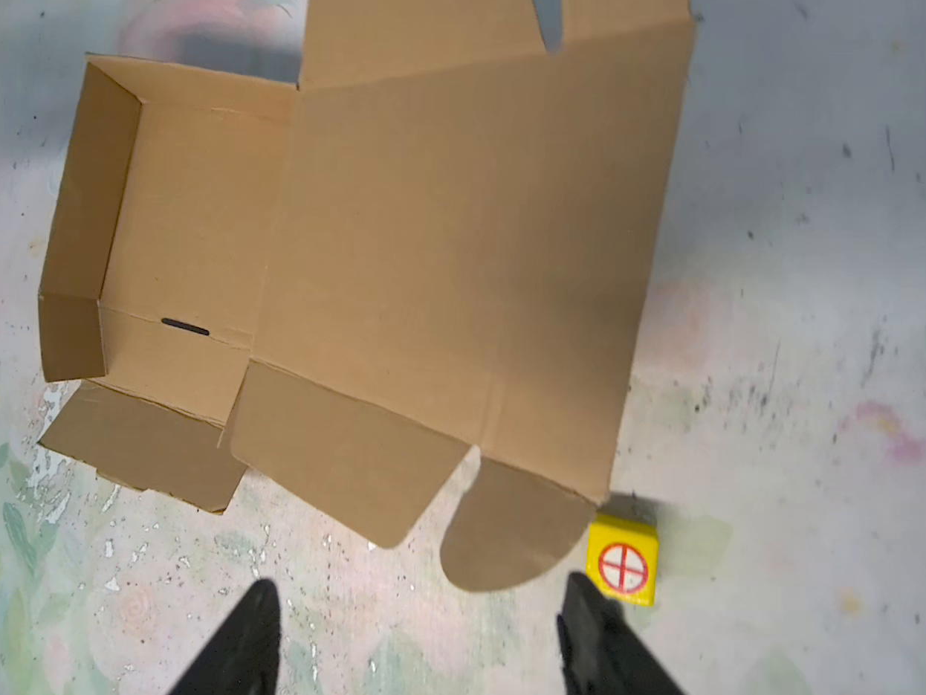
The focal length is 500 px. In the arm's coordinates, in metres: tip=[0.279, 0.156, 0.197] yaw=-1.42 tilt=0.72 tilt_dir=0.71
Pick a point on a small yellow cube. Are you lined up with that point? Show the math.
Small yellow cube: pixel (624, 565)
Spot straight below the gripper: (516, 503)
Gap right in the image ≈ 0.030 m
Gap up in the image ≈ -0.038 m
Image right, in the arm's axes = (cos(yaw), sin(yaw)) = (cos(-1.42), sin(-1.42)) = (0.150, -0.989)
Image up, in the arm's axes = (-sin(yaw), cos(yaw)) = (0.989, 0.150)
Move = gap right * image right + gap up * image up = 0.030 * (0.150, -0.989) + (-0.038) * (0.989, 0.150) = (-0.033, -0.035) m
Target = tip + move = (0.279, 0.156) + (-0.033, -0.035) = (0.246, 0.121) m
Distance to move = sqrt((-0.033)^2 + (-0.035)^2) = 0.048 m
Lined up (within 0.02 m)? 0.048 >= 0.02, so no
